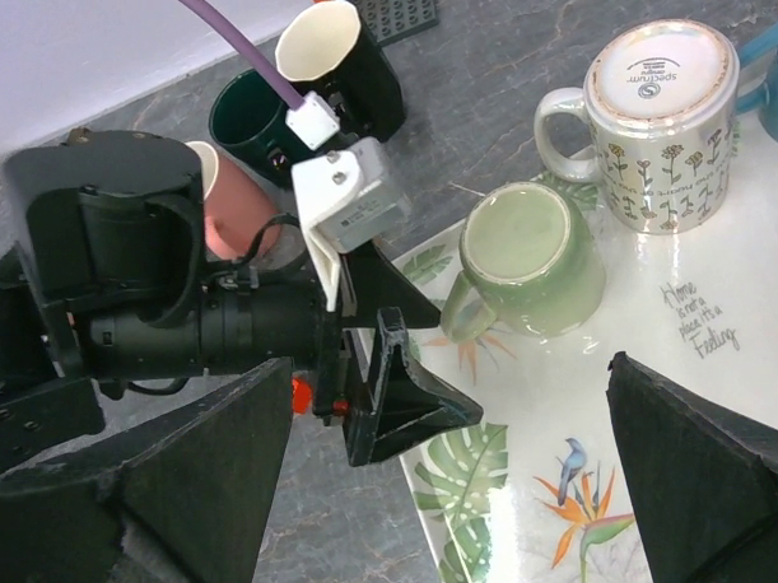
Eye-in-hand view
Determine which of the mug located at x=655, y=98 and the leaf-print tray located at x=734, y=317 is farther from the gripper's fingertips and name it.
The leaf-print tray

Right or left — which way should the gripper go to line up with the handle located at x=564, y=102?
Right

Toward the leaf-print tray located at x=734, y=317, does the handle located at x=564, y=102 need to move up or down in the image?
Down

